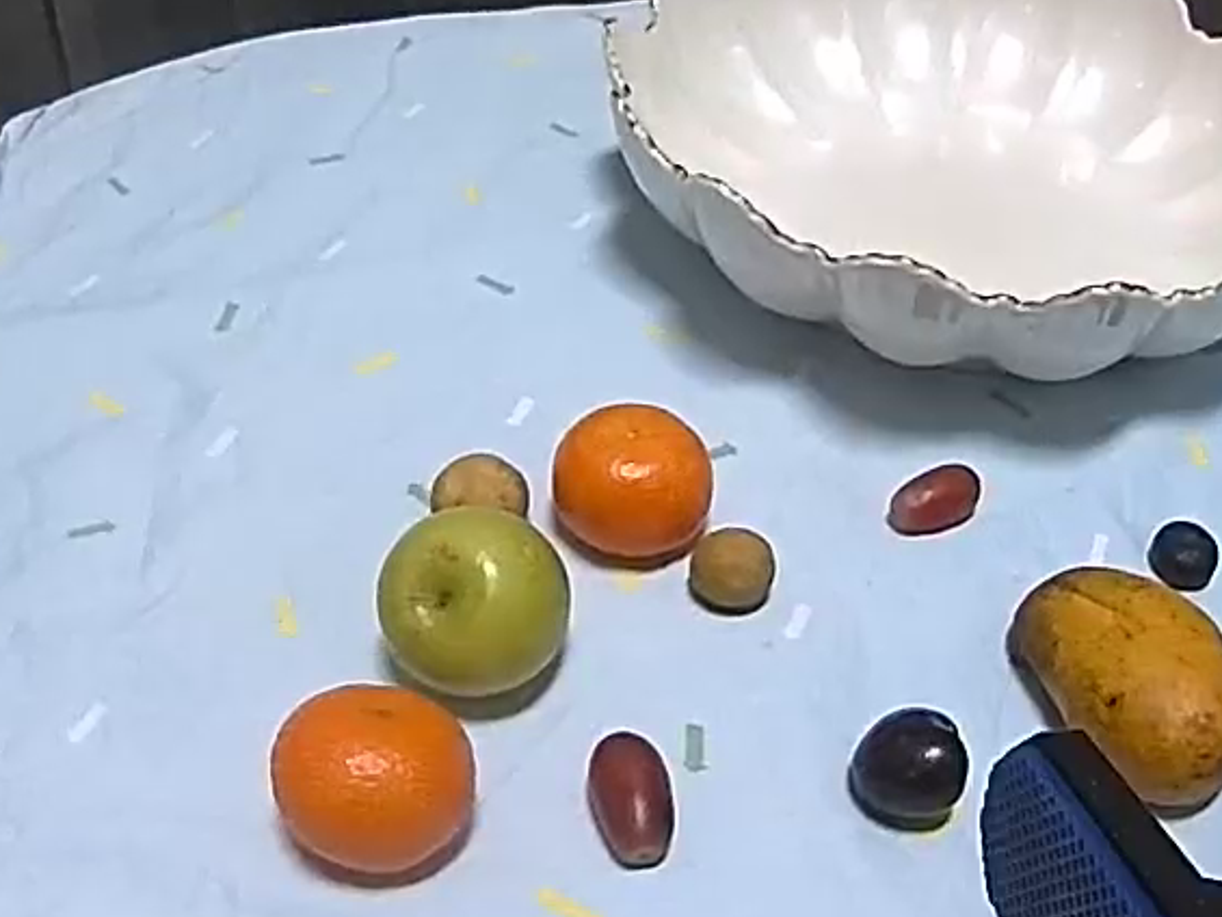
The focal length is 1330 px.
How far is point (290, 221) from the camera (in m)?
0.524
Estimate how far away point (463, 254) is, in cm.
49.9
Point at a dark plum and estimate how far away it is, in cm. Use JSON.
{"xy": [909, 766], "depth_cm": 28.6}
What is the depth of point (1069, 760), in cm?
9.7
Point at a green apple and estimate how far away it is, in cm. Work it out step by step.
Location: (470, 597)
Endpoints: (472, 509), (472, 706)
Span in pixels = 706 - 509 = 197 px
Physical span ~ 4.9 cm
Depth = focal length * physical span / span in pixels = 1330 * 4.9 / 197 = 33.1 cm
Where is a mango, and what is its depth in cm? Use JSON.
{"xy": [1136, 686], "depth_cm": 27.9}
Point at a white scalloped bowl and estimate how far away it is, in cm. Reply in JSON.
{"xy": [983, 165], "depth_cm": 52.1}
